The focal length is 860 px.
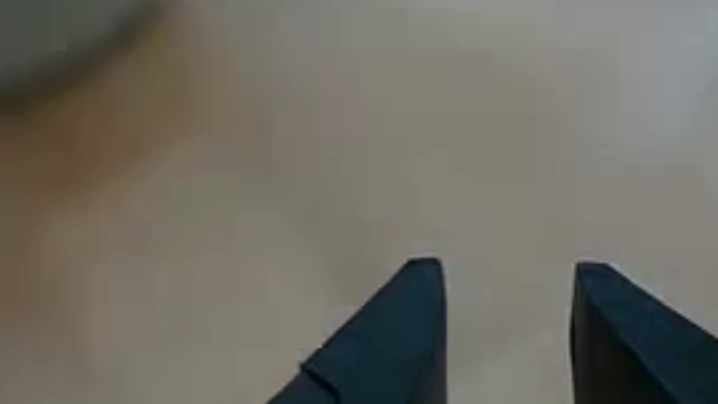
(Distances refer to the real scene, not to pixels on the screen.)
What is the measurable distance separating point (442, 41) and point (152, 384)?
132 mm

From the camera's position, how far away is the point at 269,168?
22.4 cm

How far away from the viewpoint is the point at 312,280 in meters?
0.194

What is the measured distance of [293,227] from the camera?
207 millimetres

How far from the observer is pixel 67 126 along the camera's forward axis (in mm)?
250

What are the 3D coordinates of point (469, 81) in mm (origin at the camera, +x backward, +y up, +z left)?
(-240, 34, -31)

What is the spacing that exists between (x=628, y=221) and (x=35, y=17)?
163mm

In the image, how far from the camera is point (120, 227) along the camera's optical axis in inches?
8.47

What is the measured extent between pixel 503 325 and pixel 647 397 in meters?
0.106

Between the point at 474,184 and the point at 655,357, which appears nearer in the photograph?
the point at 655,357

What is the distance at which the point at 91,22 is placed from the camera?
0.252 metres

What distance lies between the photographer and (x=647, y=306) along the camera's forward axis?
0.087m

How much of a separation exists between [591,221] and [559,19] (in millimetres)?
86

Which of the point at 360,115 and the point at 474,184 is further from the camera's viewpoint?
the point at 360,115

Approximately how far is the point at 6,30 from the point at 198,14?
0.228 ft

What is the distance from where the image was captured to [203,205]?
0.712ft

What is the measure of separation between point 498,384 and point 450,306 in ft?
0.071

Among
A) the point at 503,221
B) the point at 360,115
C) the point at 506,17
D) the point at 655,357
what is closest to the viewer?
the point at 655,357

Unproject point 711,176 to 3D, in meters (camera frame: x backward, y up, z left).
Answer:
(-0.199, 0.006, -0.083)

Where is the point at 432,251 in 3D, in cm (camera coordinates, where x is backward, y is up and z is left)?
(-19.5, -1.1, -1.7)

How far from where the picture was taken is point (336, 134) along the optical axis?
230mm

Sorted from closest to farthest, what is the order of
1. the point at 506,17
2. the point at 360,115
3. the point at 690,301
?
the point at 690,301 → the point at 360,115 → the point at 506,17
